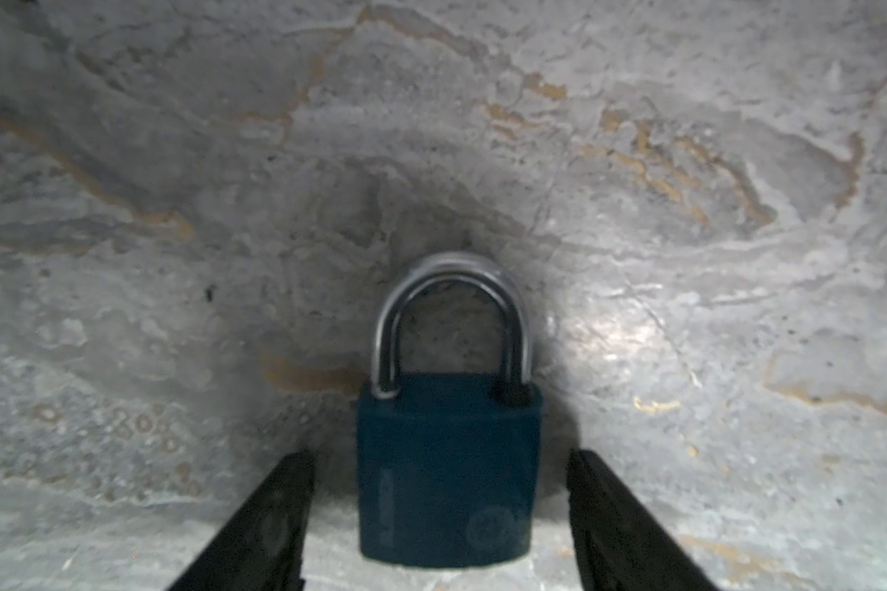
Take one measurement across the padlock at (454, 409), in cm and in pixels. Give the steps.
True size ≈ 3.6 cm
Edge pixels: (357, 407), (540, 412)
Apparent size = √((540 - 357)² + (412 - 407)²) = 183 px
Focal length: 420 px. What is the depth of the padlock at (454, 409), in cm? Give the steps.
Depth = focal length · true size / apparent size = 420 · 3.6 / 183 = 8.3 cm
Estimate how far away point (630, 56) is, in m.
0.08
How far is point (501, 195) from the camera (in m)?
0.08
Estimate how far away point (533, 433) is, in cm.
8.3
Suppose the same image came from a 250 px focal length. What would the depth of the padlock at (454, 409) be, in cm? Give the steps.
Depth = focal length · true size / apparent size = 250 · 3.6 / 183 = 4.9 cm
